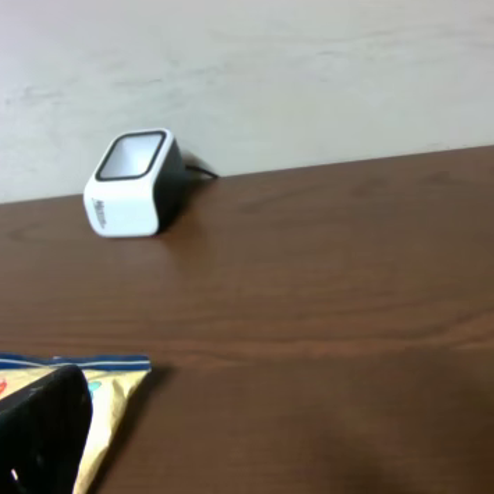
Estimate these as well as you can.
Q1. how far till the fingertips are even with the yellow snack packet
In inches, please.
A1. 6

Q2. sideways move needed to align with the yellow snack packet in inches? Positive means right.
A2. -5

